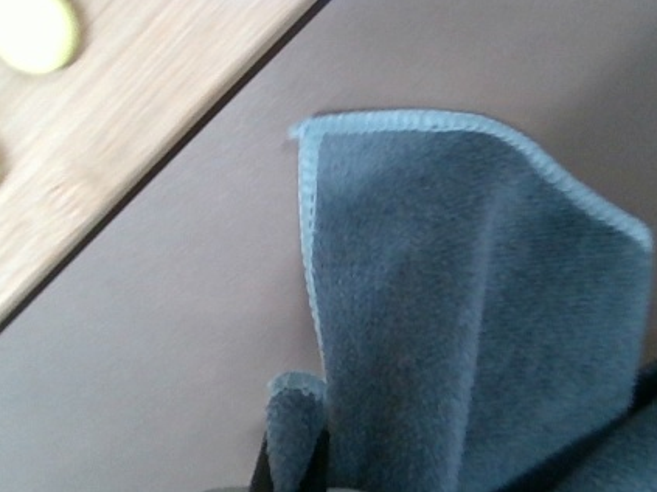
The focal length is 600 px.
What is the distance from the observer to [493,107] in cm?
17.0

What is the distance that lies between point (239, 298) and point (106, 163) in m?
0.058

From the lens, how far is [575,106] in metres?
0.167

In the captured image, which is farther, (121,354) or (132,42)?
(121,354)

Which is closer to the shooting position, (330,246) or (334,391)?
(334,391)

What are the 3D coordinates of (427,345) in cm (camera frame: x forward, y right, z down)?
(15.2, 2.5, 2.5)

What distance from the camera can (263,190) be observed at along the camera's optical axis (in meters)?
0.183

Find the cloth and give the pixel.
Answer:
(474,292)

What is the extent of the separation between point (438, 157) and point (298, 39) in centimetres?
5.1

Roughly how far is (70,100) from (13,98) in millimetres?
17

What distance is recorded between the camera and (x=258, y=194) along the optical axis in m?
0.184

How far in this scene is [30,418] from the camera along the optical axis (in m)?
0.218

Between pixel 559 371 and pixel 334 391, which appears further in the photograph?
pixel 559 371

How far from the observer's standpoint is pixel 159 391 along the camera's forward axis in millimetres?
209

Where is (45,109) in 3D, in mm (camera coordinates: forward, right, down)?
(168, -79, -38)

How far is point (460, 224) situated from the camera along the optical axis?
16.4 centimetres

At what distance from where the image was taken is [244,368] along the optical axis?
0.666ft

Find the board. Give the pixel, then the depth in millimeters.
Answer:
(149, 76), 163 millimeters

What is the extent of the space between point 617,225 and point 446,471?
0.286 ft
